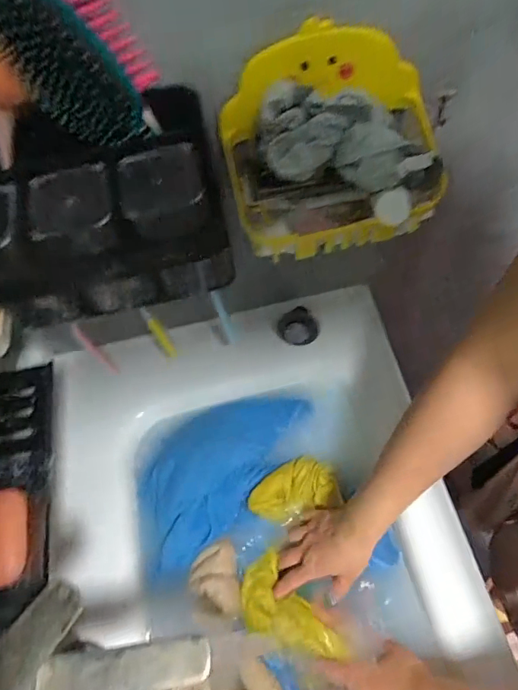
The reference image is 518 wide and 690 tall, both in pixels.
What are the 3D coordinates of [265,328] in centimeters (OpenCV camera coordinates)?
(1.0, -2.2, 67.8)

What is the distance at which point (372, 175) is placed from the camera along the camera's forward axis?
39.3 cm

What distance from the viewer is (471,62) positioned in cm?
43.8

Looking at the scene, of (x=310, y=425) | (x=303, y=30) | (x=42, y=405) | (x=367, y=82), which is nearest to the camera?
(x=303, y=30)

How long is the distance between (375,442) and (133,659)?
1.348 feet

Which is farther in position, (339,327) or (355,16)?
(339,327)

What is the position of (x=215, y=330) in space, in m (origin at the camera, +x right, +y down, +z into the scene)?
(-0.061, -0.019, 0.682)

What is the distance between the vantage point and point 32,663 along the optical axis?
34.0cm

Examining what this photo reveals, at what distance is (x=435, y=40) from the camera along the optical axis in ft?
1.39

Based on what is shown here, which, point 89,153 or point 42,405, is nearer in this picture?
point 89,153

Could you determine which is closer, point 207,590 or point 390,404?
point 207,590

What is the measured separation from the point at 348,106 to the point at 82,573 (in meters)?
0.55

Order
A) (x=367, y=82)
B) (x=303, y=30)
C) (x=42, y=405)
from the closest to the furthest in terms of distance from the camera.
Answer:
(x=303, y=30) → (x=367, y=82) → (x=42, y=405)

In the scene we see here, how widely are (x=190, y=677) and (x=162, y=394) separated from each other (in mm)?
363

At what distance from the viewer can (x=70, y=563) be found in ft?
1.73

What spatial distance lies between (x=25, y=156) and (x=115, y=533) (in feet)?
1.37

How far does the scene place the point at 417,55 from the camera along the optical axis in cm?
42.8

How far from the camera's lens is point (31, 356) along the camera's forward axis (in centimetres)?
67.8

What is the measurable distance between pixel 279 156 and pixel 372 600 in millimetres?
474

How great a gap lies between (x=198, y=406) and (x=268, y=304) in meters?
0.18

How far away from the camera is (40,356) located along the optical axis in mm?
684

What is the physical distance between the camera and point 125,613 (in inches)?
20.16

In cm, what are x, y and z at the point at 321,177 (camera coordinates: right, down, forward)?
(5.7, -14.9, 42.3)
